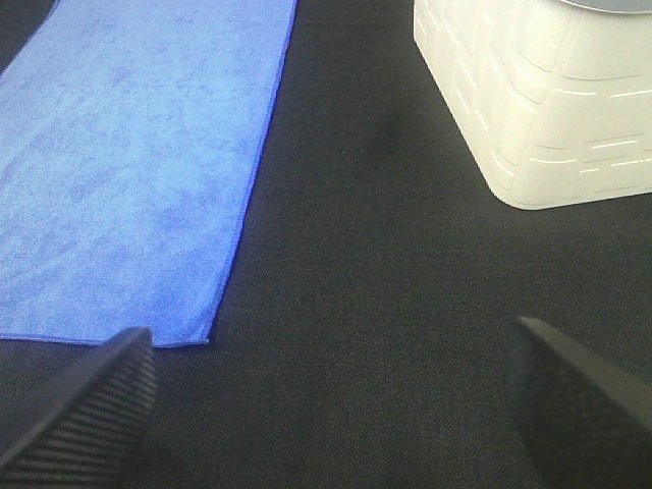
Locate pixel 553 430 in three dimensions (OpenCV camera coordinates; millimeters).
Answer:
(44, 39, 100)

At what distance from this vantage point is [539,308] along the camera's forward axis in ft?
1.250

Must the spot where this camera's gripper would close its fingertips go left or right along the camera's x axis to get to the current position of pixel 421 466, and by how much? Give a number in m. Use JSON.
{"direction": "right", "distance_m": 0.059}

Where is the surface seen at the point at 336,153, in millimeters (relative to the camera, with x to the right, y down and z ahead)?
(10, -72, 497)

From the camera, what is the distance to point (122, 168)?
49.0 cm

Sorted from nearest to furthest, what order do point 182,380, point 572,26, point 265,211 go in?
point 572,26, point 182,380, point 265,211

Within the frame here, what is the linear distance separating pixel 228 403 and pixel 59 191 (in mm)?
267

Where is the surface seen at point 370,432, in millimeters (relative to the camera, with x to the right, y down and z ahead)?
(29, 134, 333)

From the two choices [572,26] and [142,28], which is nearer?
[572,26]

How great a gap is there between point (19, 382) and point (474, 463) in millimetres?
312

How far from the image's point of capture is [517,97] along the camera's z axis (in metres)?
0.353

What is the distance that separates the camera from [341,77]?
0.571m

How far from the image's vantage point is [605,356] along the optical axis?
0.353 m

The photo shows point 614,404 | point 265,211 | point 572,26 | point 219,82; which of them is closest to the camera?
point 614,404

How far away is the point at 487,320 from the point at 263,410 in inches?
6.84

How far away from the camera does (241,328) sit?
1.254 feet

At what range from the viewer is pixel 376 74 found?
1.877 feet

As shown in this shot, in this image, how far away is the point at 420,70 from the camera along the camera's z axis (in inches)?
22.61

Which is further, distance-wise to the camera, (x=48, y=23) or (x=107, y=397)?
(x=48, y=23)

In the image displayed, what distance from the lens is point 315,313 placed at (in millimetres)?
388

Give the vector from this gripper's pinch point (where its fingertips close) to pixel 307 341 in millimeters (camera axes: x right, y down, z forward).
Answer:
(-14, 53, 254)

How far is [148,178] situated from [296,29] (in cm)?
28.3

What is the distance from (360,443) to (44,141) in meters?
0.421

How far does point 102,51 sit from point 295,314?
42.7 cm

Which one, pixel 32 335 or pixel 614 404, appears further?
pixel 32 335

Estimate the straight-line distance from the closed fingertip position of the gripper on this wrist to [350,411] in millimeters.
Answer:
241

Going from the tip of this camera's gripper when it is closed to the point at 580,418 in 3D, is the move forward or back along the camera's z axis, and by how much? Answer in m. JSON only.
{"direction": "back", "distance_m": 0.030}
